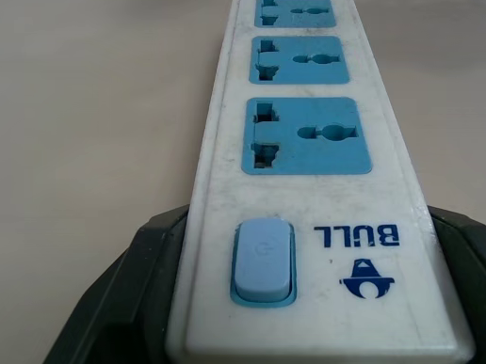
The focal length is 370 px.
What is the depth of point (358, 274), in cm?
7.3
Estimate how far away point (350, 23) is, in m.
0.146
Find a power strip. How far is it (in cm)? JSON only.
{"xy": [316, 294], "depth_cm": 7.1}
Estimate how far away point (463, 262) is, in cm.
6.8
